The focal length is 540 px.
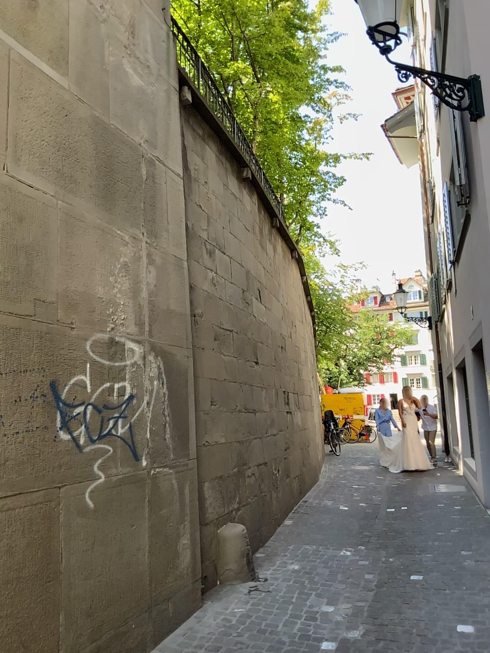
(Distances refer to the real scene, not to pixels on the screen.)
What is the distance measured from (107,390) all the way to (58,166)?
1.39m

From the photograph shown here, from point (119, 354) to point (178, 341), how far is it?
0.82m

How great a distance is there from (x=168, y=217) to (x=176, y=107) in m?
1.16

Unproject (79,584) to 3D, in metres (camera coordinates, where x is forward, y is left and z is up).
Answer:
(3.02, 0.93, -1.44)

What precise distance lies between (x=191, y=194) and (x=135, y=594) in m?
3.26

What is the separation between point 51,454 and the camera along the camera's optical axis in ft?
9.61

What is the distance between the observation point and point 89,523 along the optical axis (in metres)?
3.15

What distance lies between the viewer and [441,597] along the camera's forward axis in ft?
13.7

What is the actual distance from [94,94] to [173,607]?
360 cm

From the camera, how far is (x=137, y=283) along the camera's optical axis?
153 inches

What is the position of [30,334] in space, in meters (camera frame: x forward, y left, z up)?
(2.88, 1.14, -0.05)

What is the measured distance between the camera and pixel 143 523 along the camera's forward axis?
3650 mm

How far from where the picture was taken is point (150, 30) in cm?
459

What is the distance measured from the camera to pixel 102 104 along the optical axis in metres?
3.75

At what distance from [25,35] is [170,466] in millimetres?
2976

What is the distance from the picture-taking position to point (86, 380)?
3.26m

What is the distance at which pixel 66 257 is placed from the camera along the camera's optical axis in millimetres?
3211

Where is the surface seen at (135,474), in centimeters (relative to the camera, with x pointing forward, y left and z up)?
(363, 74, -100)
